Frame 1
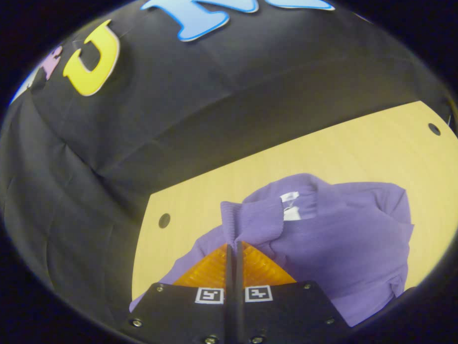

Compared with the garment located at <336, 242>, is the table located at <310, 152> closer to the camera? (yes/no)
no
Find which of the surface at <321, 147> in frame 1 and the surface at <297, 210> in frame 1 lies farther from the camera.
surface at <321, 147> in frame 1
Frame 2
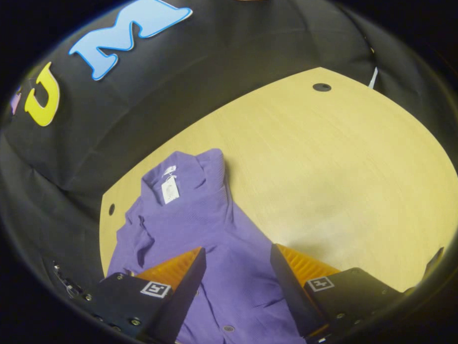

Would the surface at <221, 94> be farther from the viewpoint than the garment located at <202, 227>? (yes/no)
yes
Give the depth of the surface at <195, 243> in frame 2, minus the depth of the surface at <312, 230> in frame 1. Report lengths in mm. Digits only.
61
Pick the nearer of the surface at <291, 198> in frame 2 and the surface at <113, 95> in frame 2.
surface at <291, 198> in frame 2
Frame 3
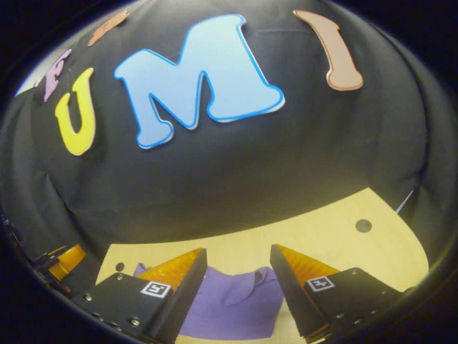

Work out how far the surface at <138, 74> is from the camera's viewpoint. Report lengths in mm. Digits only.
247
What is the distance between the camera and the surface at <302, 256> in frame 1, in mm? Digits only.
175
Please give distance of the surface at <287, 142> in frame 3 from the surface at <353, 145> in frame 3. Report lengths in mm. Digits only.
233
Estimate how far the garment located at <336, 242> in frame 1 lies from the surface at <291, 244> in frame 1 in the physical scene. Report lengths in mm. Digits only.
67
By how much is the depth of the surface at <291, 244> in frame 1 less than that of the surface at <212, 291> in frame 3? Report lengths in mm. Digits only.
102
